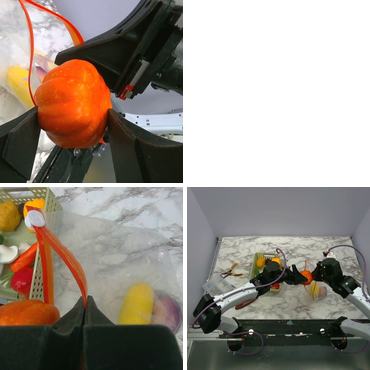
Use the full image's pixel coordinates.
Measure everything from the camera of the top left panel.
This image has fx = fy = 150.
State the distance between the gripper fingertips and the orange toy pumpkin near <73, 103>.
approx. 4.3 centimetres
